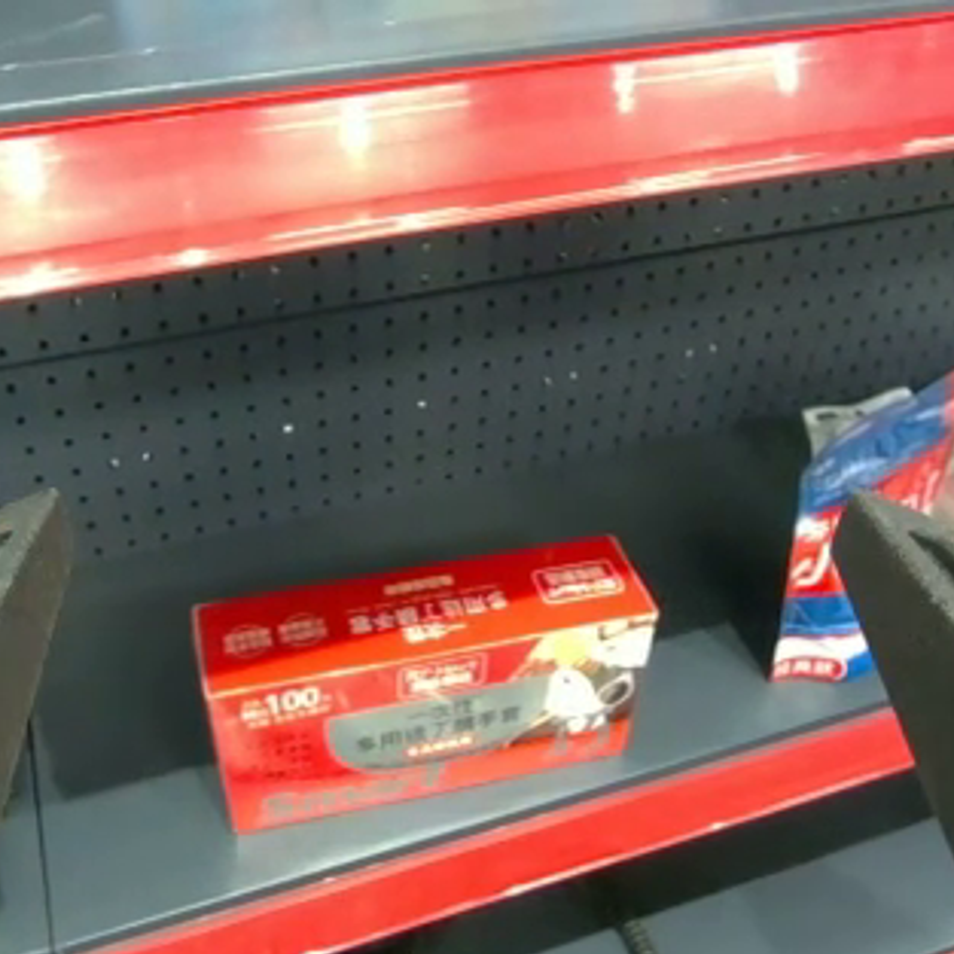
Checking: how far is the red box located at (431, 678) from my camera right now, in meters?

0.517 meters from the camera.

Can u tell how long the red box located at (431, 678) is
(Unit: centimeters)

Roughly 23.7 centimeters at its longest.

